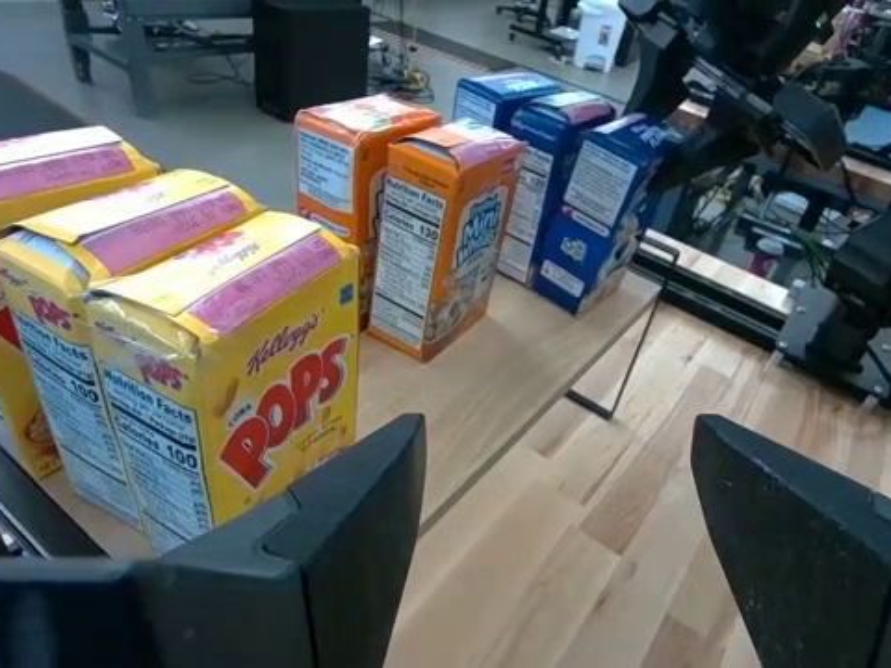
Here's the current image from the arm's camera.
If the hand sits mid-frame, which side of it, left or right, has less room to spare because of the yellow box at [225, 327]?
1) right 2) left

2)

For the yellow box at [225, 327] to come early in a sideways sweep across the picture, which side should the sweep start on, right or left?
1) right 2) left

2)

